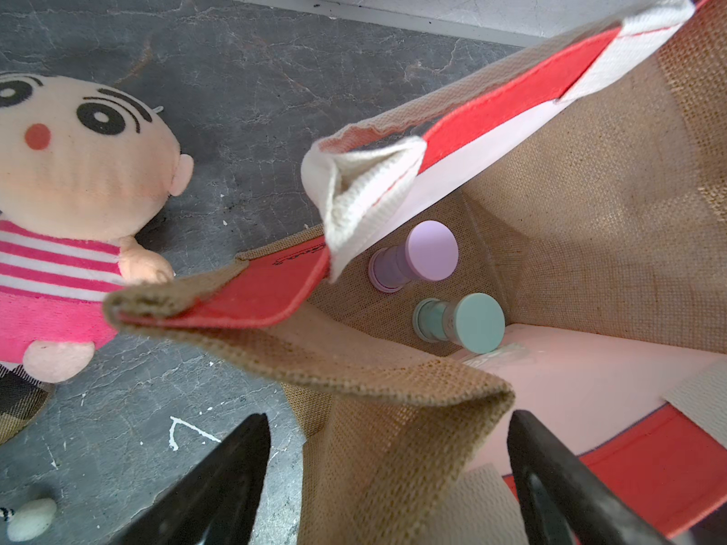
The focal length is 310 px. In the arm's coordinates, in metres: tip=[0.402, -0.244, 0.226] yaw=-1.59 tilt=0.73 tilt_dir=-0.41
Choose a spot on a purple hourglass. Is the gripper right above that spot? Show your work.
Purple hourglass: at (425, 250)
Where the gripper would land: (318, 361)
Gap right in the image ~ 0.061 m
Gap up in the image ~ 0.081 m
Image right, in the arm's axes = (cos(yaw), sin(yaw)) = (cos(-1.59), sin(-1.59)) = (-0.019, -1.000)
Image up, in the arm's axes = (-sin(yaw), cos(yaw)) = (1.000, -0.019)
Move = gap right * image right + gap up * image up = 0.061 * (-0.019, -1.000) + 0.081 * (1.000, -0.019) = (0.080, -0.063) m
Goal = tip + move = (0.402, -0.244) + (0.080, -0.063) = (0.482, -0.307) m
Length of the move = sqrt(0.080**2 + (-0.063)**2) = 0.102 m
Lined up (within 0.02 m)? 0.102 >= 0.02, so no
